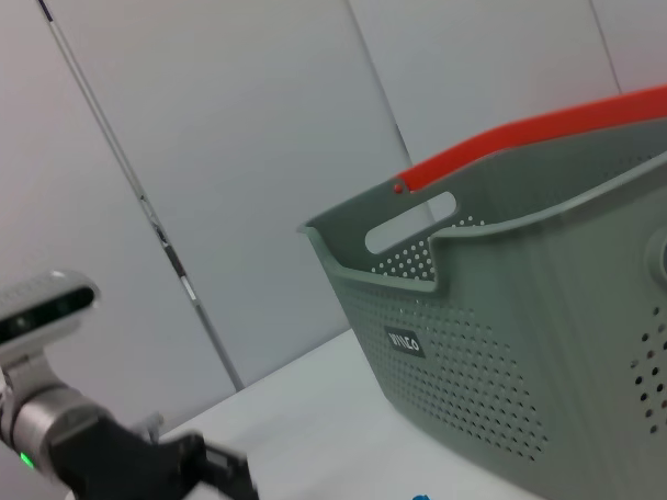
| real distance the point at (x=375, y=443) to the point at (x=562, y=438) | 25.5 cm. |
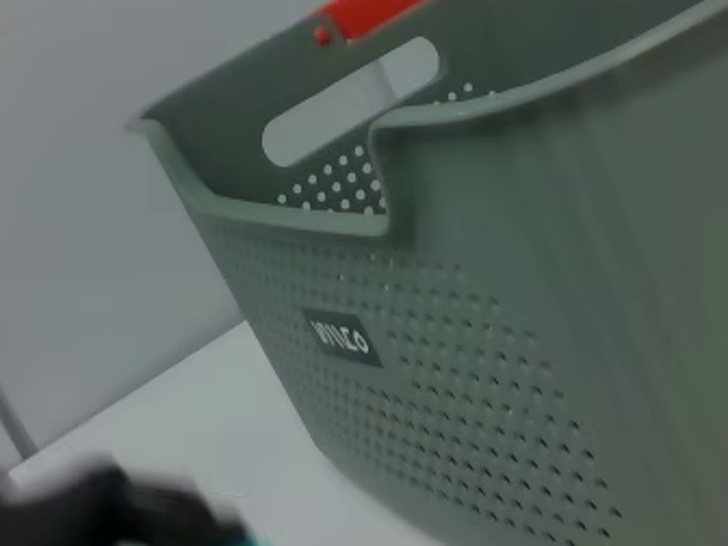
| real distance the point at (x=633, y=206) to the point at (x=239, y=263) | 25.3 cm. |
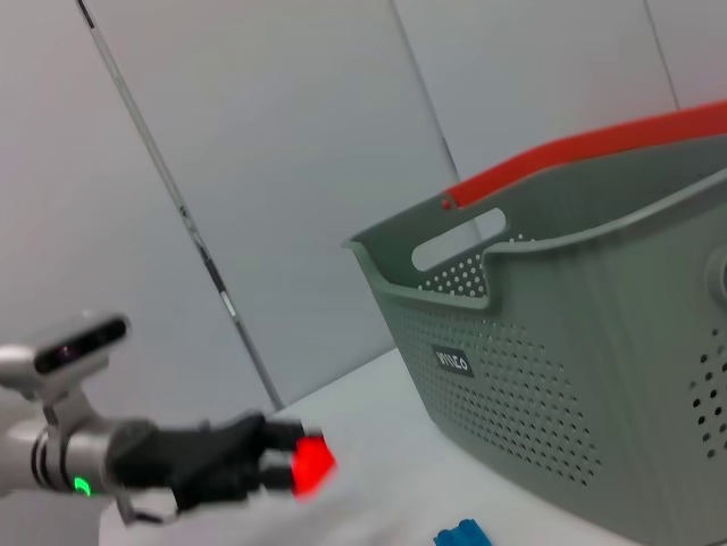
| real distance the point at (x=692, y=145) to the point at (x=237, y=250) | 53.5 cm. |
